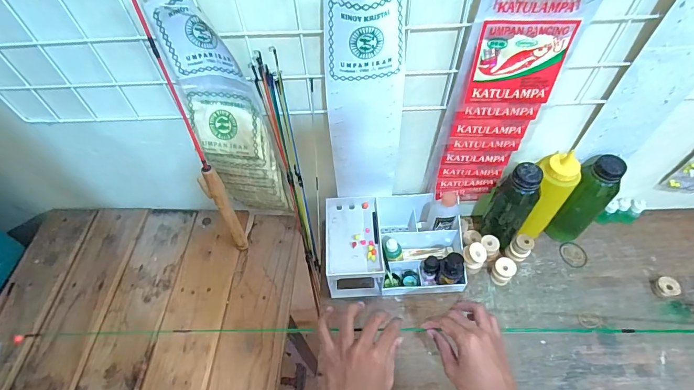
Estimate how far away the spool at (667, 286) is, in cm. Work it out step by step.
Edges: (653, 286), (681, 286)
Physical span ≈ 4.6 cm
Span in the image = 681 - 653 = 28 px
Focal length ≈ 380 px
Depth = focal length * physical span / span in the image = 380 * 4.6 / 28 = 62.4 cm
